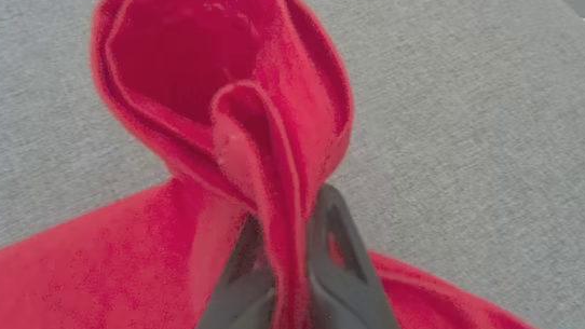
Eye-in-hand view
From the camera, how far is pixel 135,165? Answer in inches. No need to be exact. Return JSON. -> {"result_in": 8}
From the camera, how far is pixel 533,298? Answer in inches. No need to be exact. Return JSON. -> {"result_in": 7}
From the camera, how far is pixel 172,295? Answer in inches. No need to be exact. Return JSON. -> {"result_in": 7}
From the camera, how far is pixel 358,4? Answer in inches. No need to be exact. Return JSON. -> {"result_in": 10}
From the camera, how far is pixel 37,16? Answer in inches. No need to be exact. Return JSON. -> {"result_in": 10}
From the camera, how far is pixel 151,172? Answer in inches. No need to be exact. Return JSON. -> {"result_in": 8}
